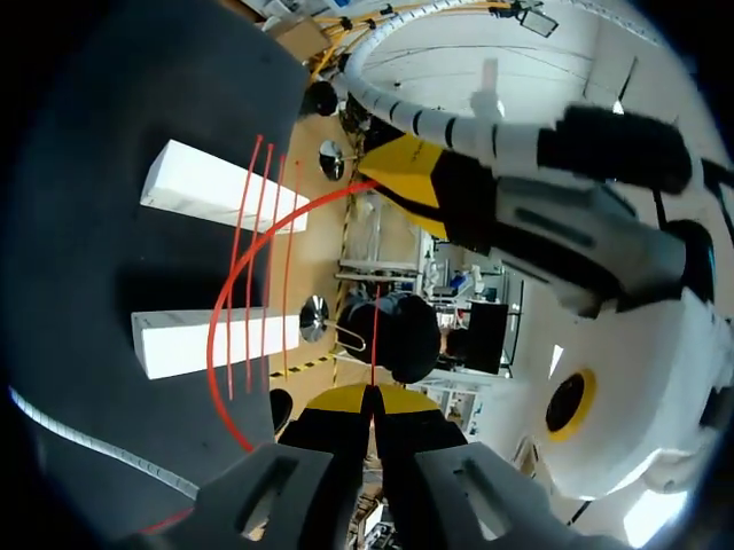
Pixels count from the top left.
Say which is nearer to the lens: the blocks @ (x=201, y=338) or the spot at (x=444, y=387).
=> the blocks @ (x=201, y=338)
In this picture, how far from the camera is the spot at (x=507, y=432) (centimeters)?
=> roughly 361.6cm
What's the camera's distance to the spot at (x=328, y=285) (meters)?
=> roughly 2.012m
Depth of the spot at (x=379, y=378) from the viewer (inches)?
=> roughly 129.5in
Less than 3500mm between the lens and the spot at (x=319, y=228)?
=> yep
